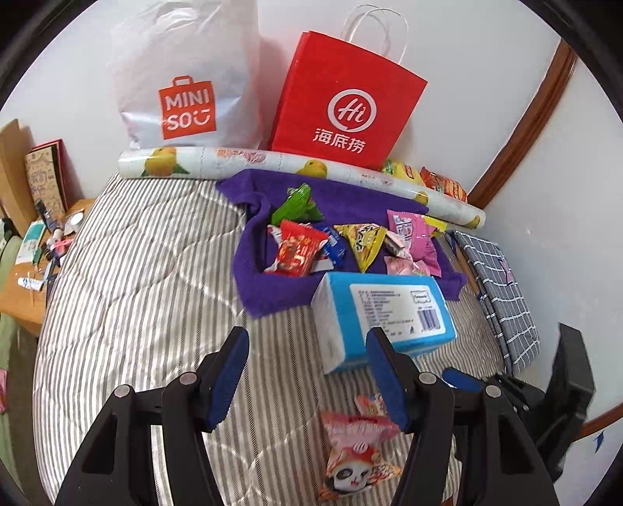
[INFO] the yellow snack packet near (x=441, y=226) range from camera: 346 mm
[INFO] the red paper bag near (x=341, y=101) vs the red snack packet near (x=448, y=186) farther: the red snack packet
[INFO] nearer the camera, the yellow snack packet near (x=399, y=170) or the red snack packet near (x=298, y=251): the red snack packet
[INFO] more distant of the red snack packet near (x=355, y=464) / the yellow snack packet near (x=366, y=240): the yellow snack packet
